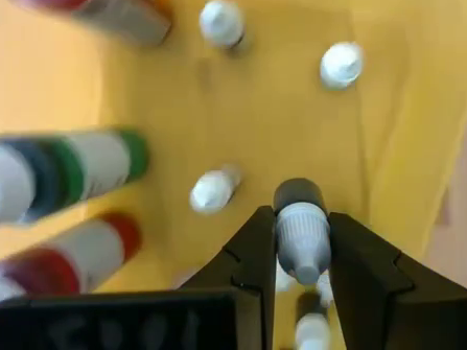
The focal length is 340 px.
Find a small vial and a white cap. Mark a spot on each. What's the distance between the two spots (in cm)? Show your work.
Small vial: pixel (216, 184), depth: about 16.0 cm
White cap: pixel (342, 57), depth: about 14.2 cm
Gap in the image plane: about 7.8 cm
Depth gap = 16.0 - 14.2 = 1.8 cm
Total distance = sqrt(gap in the image plane^2 + depth gap^2) = sqrt(7.8^2 + 1.8^2) = 8.0 cm
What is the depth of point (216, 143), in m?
0.19
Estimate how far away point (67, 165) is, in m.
0.13
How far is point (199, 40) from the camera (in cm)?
18.6
